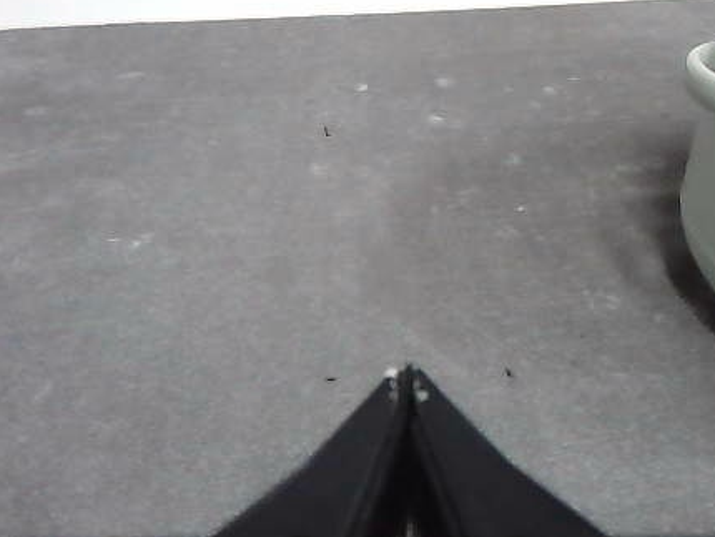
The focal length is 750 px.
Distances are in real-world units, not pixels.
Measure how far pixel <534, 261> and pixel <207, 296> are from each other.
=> 160 millimetres.
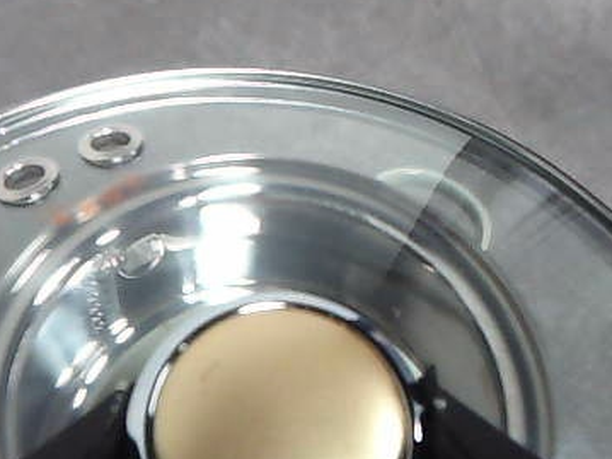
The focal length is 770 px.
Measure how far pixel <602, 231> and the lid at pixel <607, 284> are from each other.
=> 14 millimetres.
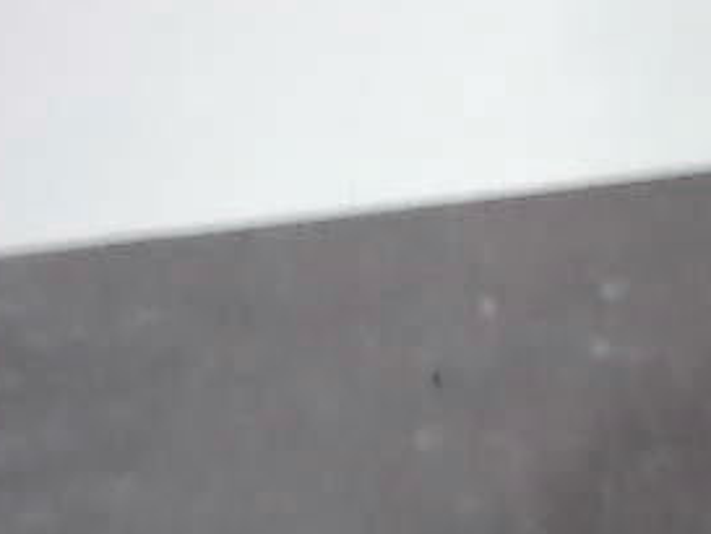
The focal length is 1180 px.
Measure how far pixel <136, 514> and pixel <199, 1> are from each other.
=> 391 millimetres.
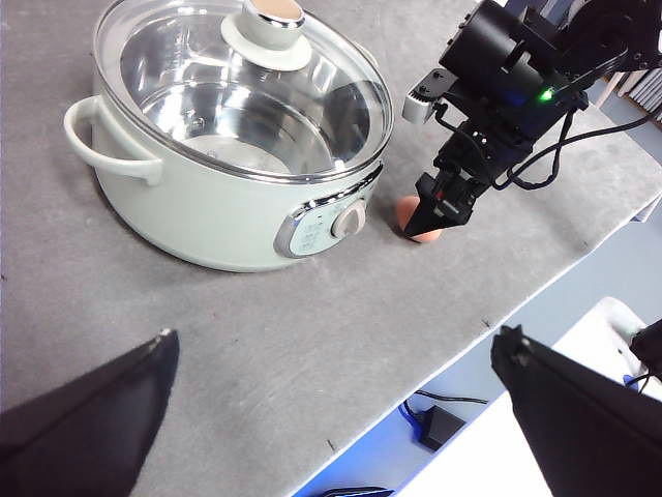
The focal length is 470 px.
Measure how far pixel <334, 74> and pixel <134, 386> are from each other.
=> 414 millimetres.
